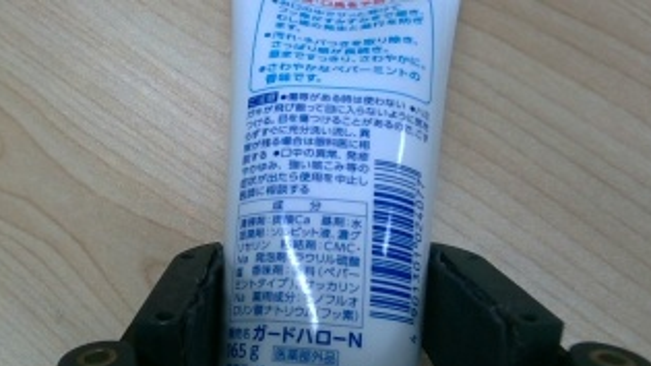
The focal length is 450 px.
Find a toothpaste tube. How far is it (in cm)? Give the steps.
Location: (327, 238)
Edge pixels: (225, 243), (428, 252)
Size in pixels = √((428 - 225)² + (252 - 243)²) = 203 px
True size ≈ 3.8 cm
Distance = focal length · true size / size in pixels = 450 · 3.8 / 203 = 8.4 cm
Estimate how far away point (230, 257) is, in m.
0.086
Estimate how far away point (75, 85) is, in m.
0.126
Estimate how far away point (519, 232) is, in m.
0.113
